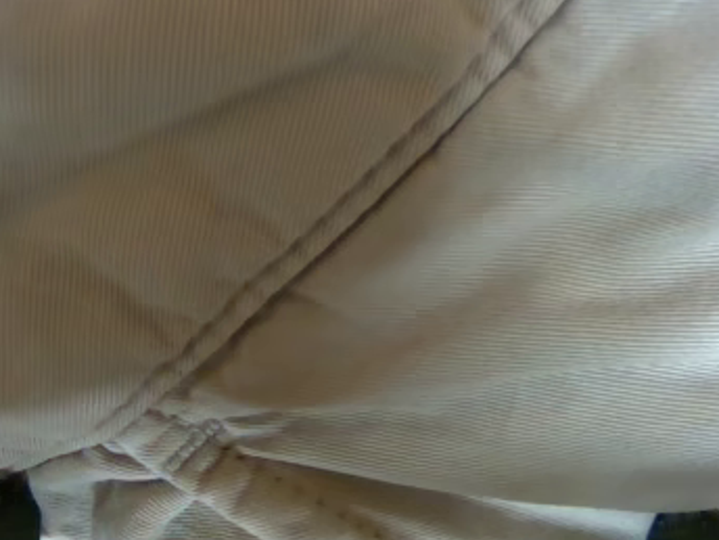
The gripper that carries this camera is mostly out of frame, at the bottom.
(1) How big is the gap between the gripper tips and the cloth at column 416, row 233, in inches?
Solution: I estimate 1.7 inches.
